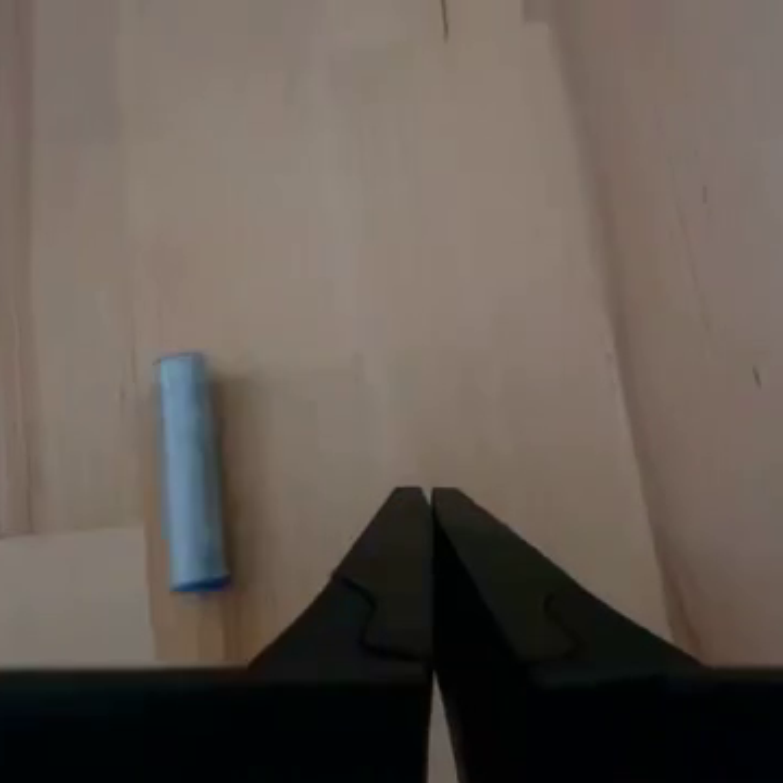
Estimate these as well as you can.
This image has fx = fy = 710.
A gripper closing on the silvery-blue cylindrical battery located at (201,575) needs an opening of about 10 millimetres.
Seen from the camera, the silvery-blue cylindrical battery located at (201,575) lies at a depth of 128 millimetres.
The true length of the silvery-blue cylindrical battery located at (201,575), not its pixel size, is 44 millimetres.
